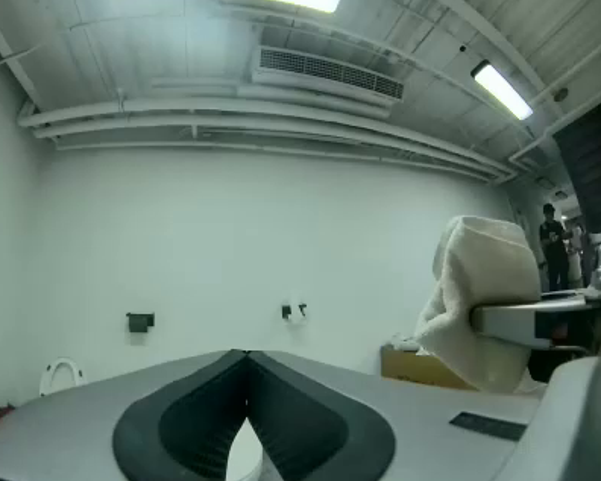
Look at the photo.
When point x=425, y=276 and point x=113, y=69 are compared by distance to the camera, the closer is point x=113, y=69.
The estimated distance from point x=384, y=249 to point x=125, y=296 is 2.45 m.
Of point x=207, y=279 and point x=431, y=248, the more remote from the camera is point x=431, y=248.
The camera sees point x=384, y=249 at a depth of 2.40 m.
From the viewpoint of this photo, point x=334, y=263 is 2.14 m away.
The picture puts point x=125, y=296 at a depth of 1.41 m.
